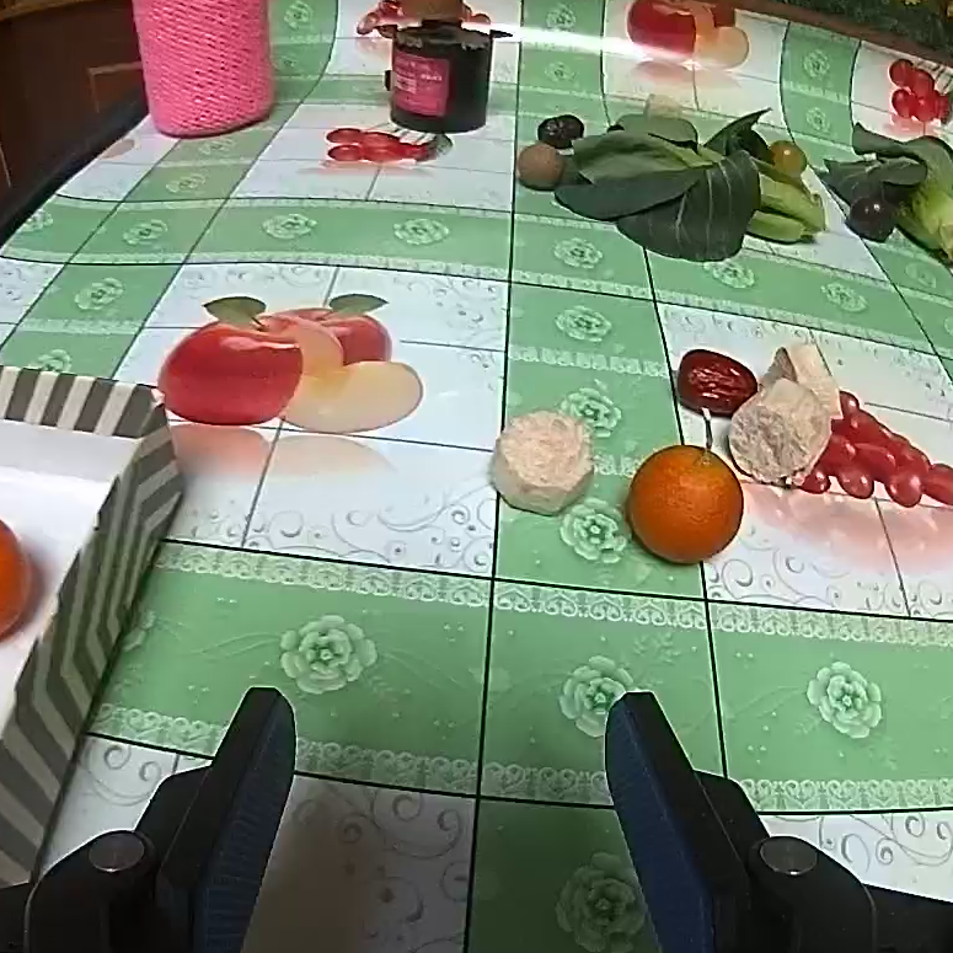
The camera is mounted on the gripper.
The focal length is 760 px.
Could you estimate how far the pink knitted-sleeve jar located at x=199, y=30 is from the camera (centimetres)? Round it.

Approx. 33 centimetres.

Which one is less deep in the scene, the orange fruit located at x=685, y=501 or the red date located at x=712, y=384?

The orange fruit.

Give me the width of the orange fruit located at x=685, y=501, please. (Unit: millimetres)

Approx. 31 millimetres.

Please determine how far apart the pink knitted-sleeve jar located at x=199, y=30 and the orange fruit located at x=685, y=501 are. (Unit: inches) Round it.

Approx. 14 inches.

